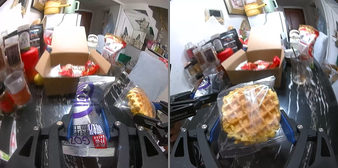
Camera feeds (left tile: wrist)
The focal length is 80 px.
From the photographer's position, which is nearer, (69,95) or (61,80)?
(61,80)

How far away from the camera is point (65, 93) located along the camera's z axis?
302 mm

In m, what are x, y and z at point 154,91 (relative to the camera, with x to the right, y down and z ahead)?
(0.617, 0.062, 0.494)

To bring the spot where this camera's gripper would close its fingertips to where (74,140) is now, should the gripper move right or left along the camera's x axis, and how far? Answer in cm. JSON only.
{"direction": "left", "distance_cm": 1.8}

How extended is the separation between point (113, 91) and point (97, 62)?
6.07 inches

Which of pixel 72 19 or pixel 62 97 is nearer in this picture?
pixel 62 97

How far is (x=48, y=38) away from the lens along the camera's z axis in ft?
1.67

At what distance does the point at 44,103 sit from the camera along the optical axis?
0.26 meters

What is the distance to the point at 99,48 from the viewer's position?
908 millimetres

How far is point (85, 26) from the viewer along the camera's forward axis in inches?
120.74

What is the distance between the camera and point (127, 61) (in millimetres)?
1933

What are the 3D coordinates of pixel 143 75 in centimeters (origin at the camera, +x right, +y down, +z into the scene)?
(57.2, -8.6, 60.2)

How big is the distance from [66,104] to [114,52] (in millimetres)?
408

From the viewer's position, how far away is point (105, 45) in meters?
0.48

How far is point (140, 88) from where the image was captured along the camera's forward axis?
13.8cm

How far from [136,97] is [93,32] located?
3.75 meters

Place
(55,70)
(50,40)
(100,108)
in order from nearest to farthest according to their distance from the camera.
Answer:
(100,108) → (55,70) → (50,40)

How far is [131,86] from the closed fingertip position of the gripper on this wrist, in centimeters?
10.1

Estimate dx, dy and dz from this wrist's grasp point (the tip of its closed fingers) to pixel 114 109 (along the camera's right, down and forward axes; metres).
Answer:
(0.108, 0.057, 0.146)

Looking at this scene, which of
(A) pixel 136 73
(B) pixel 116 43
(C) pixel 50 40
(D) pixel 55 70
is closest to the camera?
(D) pixel 55 70

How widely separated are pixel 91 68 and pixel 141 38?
272.5cm

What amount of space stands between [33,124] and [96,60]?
38.0 centimetres

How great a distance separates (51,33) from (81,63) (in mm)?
363

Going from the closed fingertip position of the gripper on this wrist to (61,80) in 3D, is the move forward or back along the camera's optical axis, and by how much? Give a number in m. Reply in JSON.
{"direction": "forward", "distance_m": 0.125}

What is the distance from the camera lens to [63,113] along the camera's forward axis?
0.792 ft

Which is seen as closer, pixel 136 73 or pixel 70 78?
pixel 70 78

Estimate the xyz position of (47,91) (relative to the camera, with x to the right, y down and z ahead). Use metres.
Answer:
(-0.136, 0.027, 0.276)
